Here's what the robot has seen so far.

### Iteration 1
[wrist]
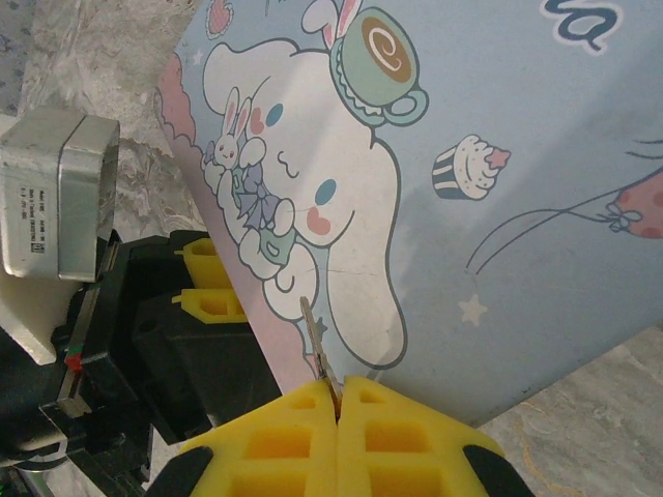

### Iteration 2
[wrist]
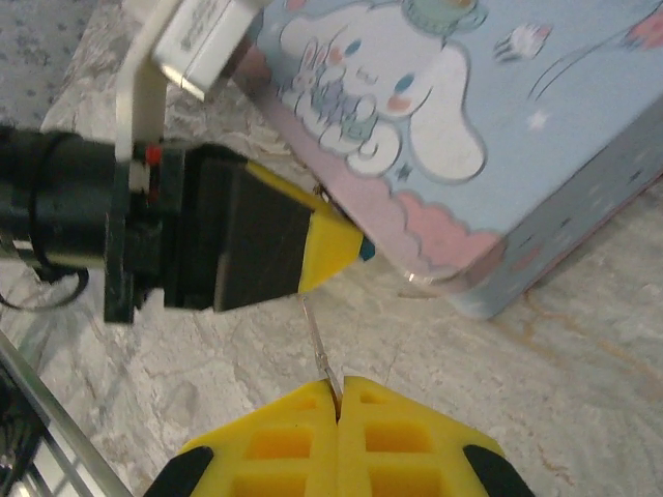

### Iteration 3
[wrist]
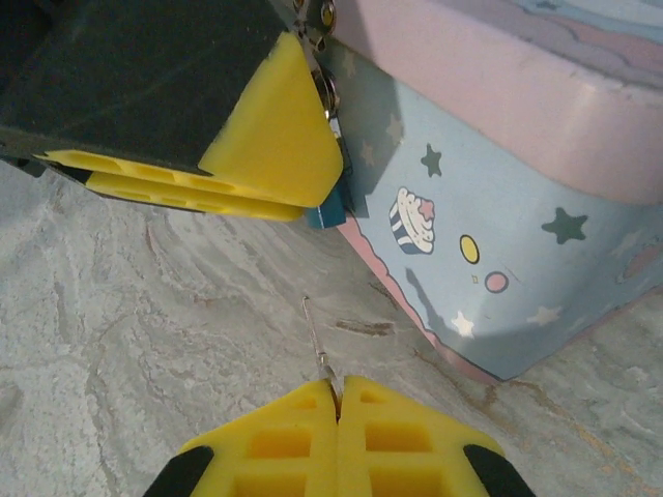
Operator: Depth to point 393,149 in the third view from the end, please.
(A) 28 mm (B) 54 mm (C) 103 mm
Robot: (C) 103 mm
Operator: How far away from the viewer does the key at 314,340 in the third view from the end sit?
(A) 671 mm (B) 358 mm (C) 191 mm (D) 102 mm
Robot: (D) 102 mm
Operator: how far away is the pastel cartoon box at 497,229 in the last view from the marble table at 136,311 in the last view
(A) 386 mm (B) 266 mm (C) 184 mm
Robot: (C) 184 mm
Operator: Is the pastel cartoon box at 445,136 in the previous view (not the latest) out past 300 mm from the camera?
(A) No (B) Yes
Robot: (A) No
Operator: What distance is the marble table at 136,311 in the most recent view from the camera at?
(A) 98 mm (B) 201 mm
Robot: (B) 201 mm
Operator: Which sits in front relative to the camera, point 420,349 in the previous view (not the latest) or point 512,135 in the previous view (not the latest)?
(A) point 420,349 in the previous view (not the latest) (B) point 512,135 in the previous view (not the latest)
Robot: (B) point 512,135 in the previous view (not the latest)
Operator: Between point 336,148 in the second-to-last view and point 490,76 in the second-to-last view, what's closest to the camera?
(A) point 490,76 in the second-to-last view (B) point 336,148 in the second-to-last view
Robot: (A) point 490,76 in the second-to-last view
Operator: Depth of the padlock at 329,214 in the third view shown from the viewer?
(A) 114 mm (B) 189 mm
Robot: (A) 114 mm
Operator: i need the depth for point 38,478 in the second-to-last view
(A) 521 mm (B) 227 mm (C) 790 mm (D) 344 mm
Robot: (D) 344 mm
